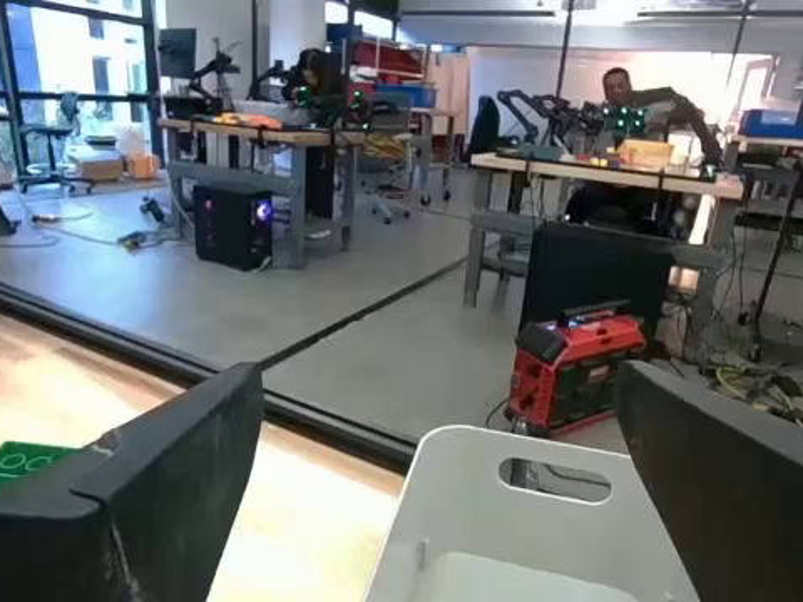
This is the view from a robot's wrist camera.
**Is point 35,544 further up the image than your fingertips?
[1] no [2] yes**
[1] no

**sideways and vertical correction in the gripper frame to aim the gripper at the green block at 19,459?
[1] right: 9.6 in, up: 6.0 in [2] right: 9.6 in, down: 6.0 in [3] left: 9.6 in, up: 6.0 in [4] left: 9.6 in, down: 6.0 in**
[4] left: 9.6 in, down: 6.0 in

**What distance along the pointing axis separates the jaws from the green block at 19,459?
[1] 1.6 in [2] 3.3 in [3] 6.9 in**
[3] 6.9 in

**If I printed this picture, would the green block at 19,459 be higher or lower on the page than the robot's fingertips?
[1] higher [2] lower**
[2] lower

